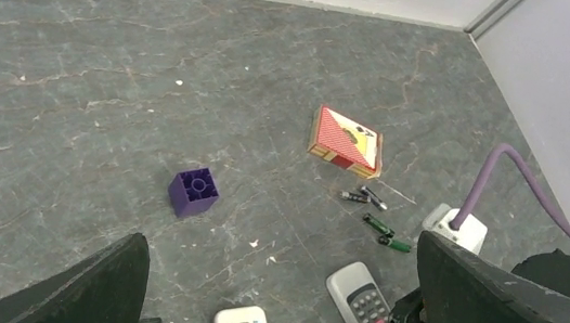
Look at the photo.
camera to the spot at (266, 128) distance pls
about 56.7 centimeters
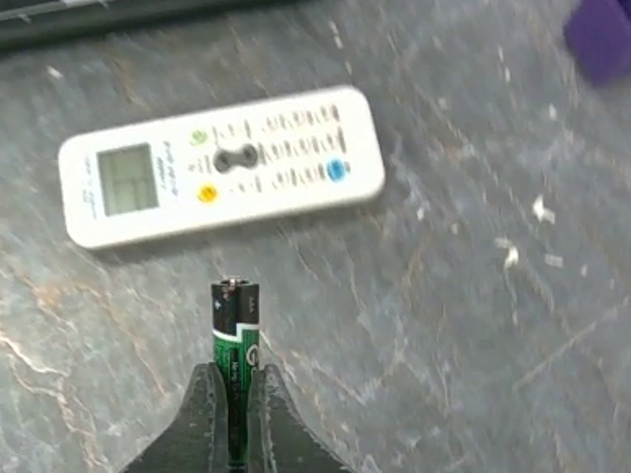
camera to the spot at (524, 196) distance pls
about 31.7 centimeters
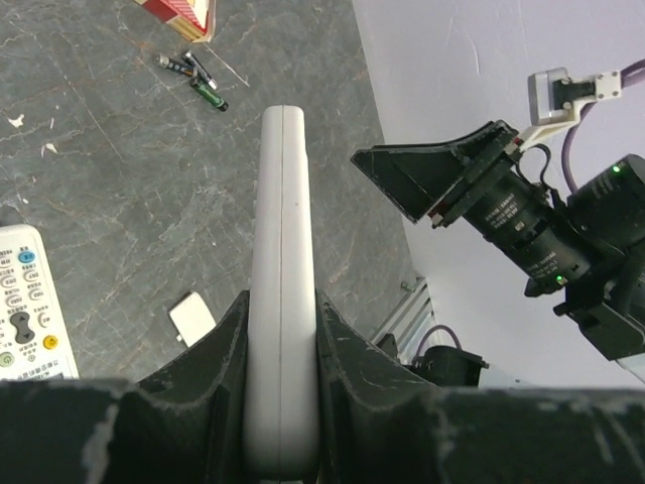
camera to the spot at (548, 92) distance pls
about 35.2 centimeters
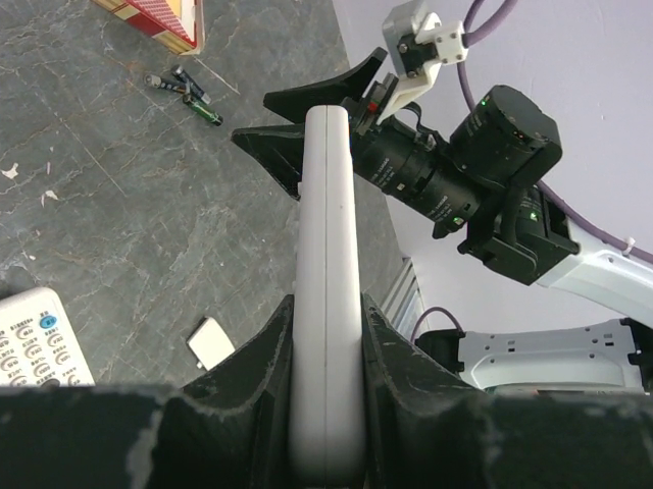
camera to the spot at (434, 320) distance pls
about 94.4 centimeters
